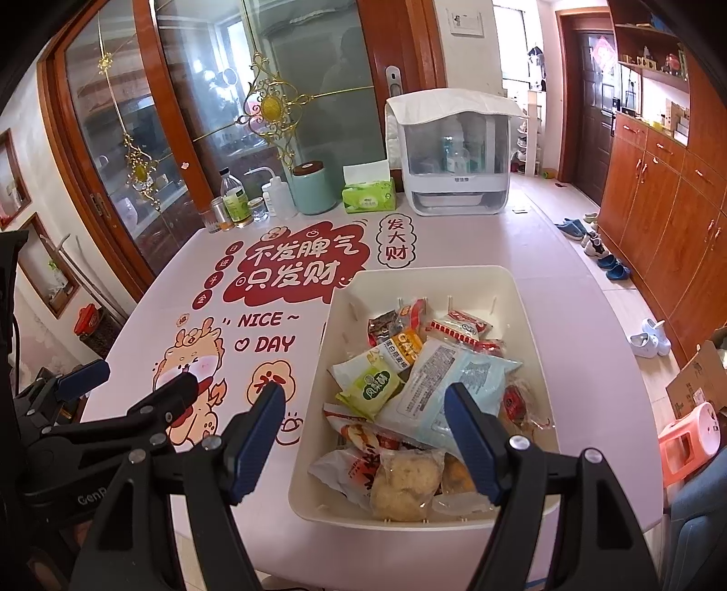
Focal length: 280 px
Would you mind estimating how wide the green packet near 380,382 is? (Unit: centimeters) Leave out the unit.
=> 3.9
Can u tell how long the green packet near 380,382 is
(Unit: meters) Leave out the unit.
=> 0.059
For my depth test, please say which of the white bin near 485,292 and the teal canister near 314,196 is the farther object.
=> teal canister
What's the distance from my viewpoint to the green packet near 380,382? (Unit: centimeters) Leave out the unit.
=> 28.4
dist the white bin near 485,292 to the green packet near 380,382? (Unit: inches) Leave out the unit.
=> 8.3
